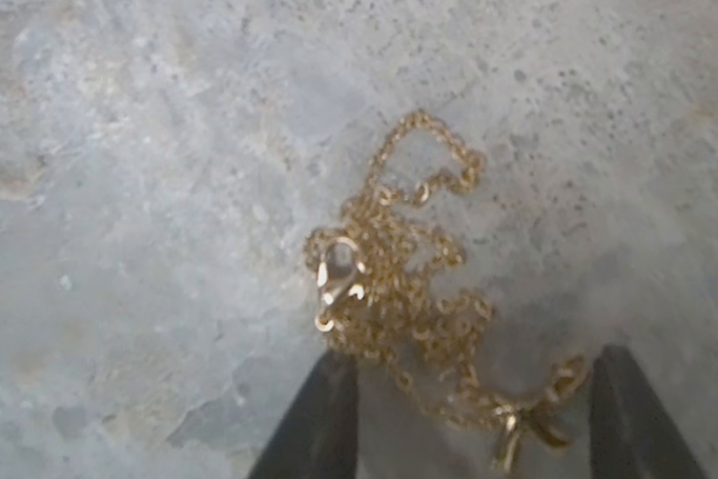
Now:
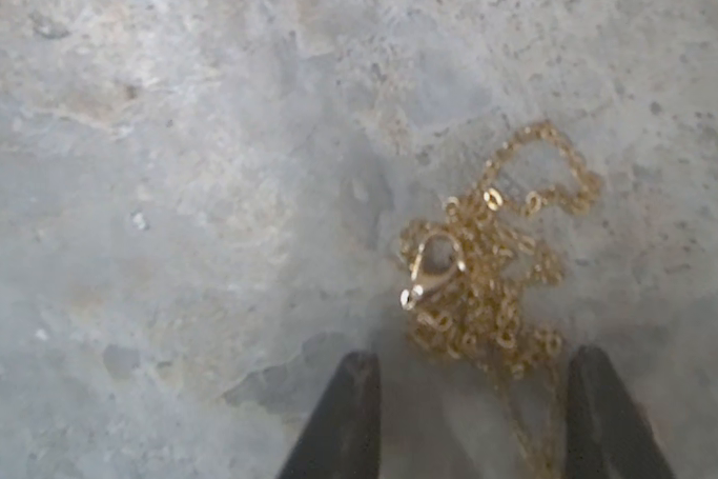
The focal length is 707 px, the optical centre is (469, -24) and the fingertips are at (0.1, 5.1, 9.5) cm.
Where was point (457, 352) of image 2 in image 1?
[375, 351]
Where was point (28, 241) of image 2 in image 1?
out of view
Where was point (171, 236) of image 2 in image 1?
[97, 290]
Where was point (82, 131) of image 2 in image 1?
[4, 206]
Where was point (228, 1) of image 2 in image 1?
[114, 59]
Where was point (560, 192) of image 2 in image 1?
[446, 175]
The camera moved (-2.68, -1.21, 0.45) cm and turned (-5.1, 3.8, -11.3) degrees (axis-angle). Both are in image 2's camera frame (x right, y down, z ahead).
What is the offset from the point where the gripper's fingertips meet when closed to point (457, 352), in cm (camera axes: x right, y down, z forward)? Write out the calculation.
Match in image 1: (375, 351)
Lens distortion: small
Corrected for the turn = (375, 351) rotated by (5.1, -3.8, 11.3) degrees = (268, 250)
Shift in x = 268 - 457 = -189 px
Pixels from centre = 268 - 469 = -201 px
Depth = (focal length × move right - pixels from centre × move ahead) / shift = (707 × (-2.68) - (-201) × 0.45) / (-189) = (-1894.76 - (-90.45)) / (-189) = -1804.31 / (-189) = 9.5 cm
Right of the camera ≈ -0.2 cm
Down from the camera ≈ 4.7 cm
From the fingertips = (right, down, depth) - fingertips = (-0.2, 4.7, 9.5) - (0.1, 5.1, 9.5) = (-0.3, -0.4, 0.0) cm
If I closed now, would that point be between the fingertips? yes
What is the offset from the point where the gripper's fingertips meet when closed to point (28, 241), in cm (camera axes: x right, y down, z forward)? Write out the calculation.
Match in image 1: out of view, so can't triangulate
Estimated depth ≈ 9.9 cm
Right of the camera ≈ -6.2 cm
Down from the camera ≈ 3.4 cm
From the fingertips = (right, down, depth) - fingertips = (-6.2, 3.4, 9.9) - (0.1, 5.1, 9.5) = (-6.3, -1.7, 0.4) cm
If I closed now, would that point be between the fingertips? no
